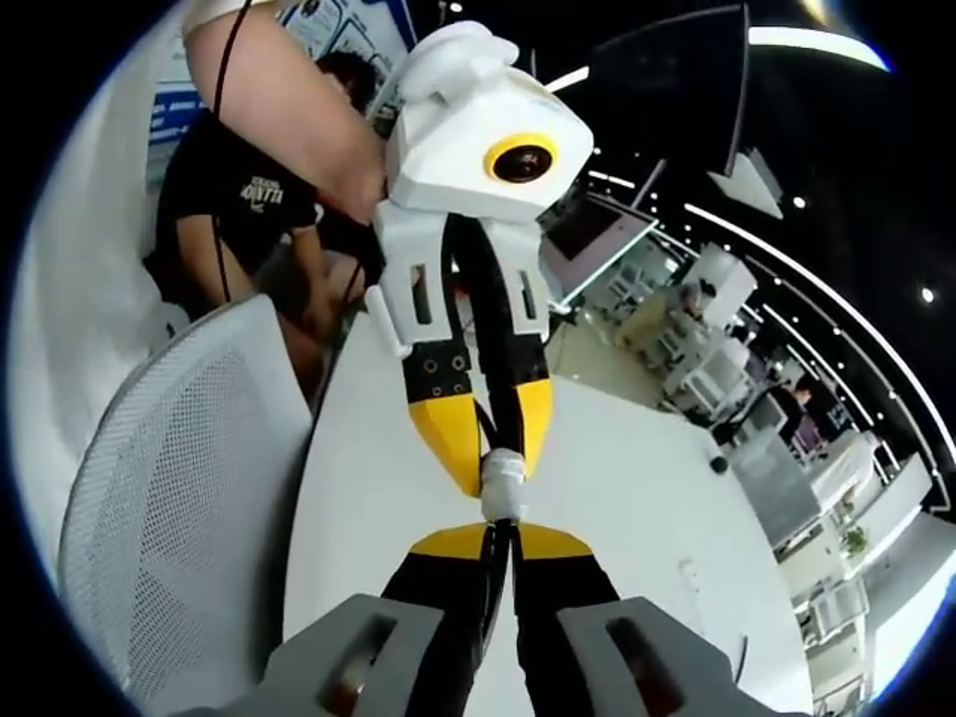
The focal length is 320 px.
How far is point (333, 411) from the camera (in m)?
0.348
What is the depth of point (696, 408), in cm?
237.5
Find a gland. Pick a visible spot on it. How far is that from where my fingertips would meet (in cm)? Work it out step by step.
Where the fingertips would meet: pixel (498, 514), depth: about 12.5 cm
Gland: pixel (505, 486), depth: about 12.2 cm
Ahead = object depth - fingertip depth = 12.2 - 12.5 = -0.3 cm
Right of the fingertips: about 0.3 cm
Down from the fingertips: about -1.5 cm
Total distance = sqrt(ahead^2 + right^2 + down^2) = sqrt((-0.3)^2 + 0.3^2 + (-1.5)^2) = 1.6 cm
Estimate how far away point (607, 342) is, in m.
3.493
